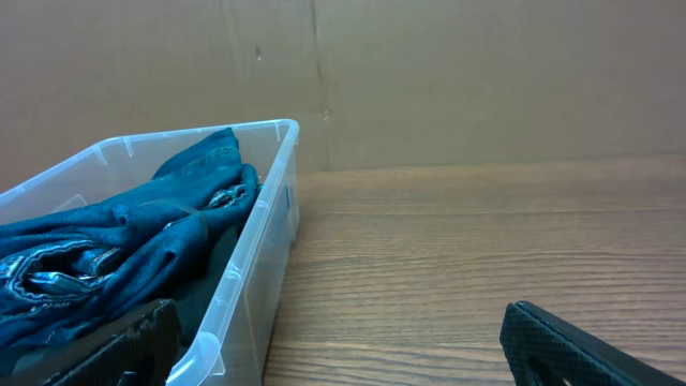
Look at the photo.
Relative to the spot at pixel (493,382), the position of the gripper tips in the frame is higher.
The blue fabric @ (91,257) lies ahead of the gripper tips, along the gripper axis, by 11.0 cm.
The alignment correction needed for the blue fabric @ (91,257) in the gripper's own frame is 16.0 cm to the left and 5.9 cm down.
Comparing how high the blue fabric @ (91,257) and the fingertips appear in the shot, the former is higher.
